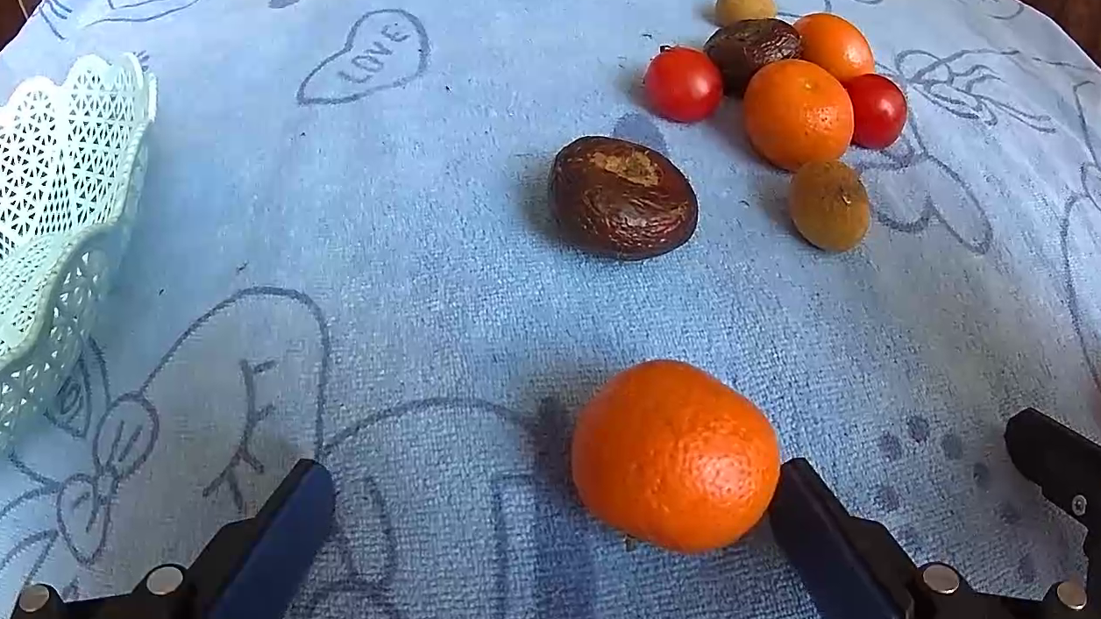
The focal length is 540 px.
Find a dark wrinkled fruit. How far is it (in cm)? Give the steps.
Location: (622, 202)
Opposite edges: (550, 181), (697, 218)
Size in pixels = sqrt((697 - 550)^2 + (218 - 181)^2) = 152 px
Physical size ≈ 3.9 cm
Distance from the camera = focal length * physical size / size in pixels = 540 * 3.9 / 152 = 13.9 cm
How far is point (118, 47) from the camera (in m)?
0.243
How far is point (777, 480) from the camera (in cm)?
9.1
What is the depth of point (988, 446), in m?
0.107
